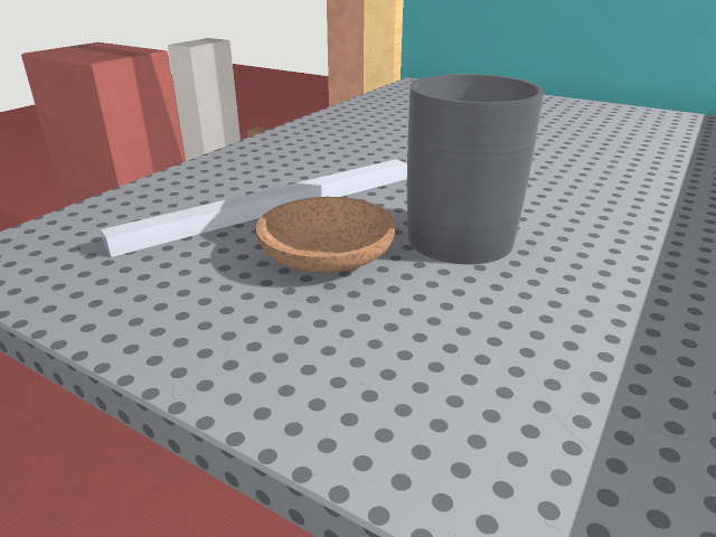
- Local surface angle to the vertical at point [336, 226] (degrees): 61
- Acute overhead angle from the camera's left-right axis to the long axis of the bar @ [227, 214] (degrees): 35
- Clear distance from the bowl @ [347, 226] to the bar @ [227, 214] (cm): 4
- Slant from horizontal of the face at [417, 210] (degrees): 87
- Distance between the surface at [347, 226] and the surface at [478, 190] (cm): 12
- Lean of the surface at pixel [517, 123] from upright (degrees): 0
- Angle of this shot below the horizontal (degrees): 30
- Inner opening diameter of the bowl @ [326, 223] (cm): 10
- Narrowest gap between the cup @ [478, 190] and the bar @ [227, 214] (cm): 9
